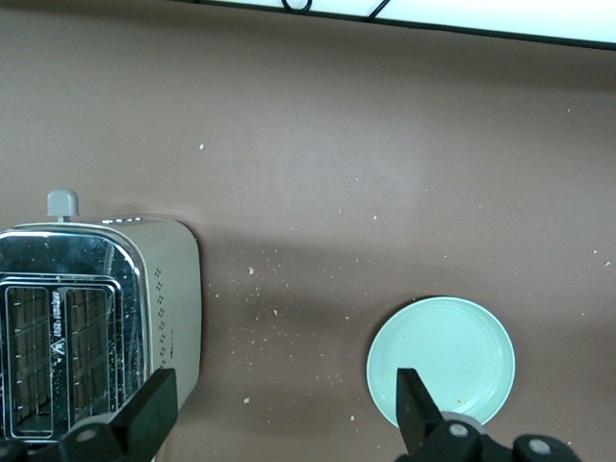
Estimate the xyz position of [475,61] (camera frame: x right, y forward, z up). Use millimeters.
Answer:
(215, 482, 227)

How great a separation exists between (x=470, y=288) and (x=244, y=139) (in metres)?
0.365

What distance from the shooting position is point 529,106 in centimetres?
48.7

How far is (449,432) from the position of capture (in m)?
0.103

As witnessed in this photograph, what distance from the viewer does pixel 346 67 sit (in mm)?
482

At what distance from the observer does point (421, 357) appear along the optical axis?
1.679 feet

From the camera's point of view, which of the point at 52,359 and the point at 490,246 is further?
the point at 490,246

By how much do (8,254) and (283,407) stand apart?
1.243 ft

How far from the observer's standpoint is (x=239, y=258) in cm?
50.5

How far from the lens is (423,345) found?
20.08 inches

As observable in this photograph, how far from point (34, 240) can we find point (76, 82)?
0.273 metres

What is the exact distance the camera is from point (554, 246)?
505mm

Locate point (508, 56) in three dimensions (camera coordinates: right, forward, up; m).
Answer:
(0.257, 0.481, 0.233)

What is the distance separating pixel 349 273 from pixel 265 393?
0.207 m

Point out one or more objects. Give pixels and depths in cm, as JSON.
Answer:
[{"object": "toaster", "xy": [97, 318], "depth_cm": 38.0}]

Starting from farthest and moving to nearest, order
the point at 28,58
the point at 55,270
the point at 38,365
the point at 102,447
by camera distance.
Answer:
1. the point at 28,58
2. the point at 38,365
3. the point at 55,270
4. the point at 102,447

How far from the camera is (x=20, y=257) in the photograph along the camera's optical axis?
0.318 meters
